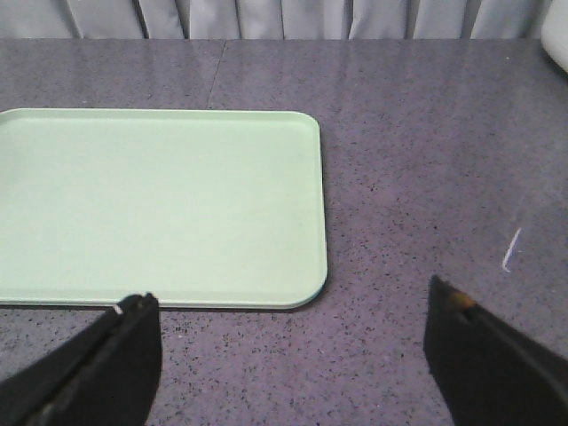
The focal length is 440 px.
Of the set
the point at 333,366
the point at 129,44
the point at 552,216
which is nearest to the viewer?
the point at 333,366

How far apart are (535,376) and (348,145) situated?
16.34 inches

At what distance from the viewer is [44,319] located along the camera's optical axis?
1.054 ft

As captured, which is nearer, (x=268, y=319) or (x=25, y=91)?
(x=268, y=319)

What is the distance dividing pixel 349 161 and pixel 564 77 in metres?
0.349

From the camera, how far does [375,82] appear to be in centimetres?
57.9

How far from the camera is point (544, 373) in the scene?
7.3 cm

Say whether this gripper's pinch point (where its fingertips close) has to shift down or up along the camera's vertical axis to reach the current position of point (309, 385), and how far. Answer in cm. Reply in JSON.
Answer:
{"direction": "down", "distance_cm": 8.6}

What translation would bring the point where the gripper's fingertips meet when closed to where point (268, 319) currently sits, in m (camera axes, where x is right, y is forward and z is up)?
(-0.012, 0.202, -0.053)

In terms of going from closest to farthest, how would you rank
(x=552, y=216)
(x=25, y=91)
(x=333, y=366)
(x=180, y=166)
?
(x=333, y=366) < (x=552, y=216) < (x=180, y=166) < (x=25, y=91)

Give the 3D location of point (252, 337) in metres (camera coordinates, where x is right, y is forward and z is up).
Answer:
(-0.020, 0.309, -0.095)

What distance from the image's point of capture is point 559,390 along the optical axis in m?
0.067

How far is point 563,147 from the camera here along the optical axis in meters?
0.467

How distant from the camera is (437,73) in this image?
596 millimetres

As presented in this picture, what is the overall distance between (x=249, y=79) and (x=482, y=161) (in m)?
0.312

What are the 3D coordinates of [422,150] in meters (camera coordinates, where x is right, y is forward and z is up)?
(0.151, 0.468, 0.056)

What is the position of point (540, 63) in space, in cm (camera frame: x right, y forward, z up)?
(36.1, 61.3, 19.4)

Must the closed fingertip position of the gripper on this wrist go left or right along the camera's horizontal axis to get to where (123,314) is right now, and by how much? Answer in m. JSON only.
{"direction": "left", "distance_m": 0.038}

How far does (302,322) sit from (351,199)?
141 millimetres

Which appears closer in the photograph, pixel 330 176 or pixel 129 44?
pixel 330 176

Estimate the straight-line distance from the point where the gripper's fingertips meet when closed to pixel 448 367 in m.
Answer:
0.039

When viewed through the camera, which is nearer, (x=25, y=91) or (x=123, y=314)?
(x=123, y=314)

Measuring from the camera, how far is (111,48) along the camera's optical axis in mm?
666

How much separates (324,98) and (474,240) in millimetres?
266

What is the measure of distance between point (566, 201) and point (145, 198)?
391mm

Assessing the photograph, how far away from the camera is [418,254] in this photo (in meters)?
0.362

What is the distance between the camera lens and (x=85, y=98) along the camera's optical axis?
1.833 feet
